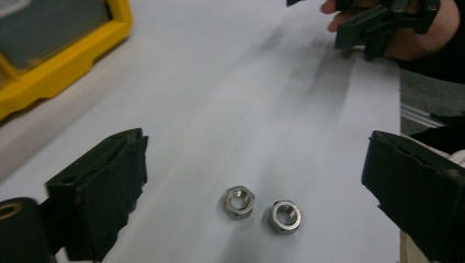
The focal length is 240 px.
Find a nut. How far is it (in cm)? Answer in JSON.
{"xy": [239, 198], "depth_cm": 17.6}
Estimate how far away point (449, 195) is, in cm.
6.2
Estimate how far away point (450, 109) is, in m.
1.21
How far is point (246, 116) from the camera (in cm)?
23.0
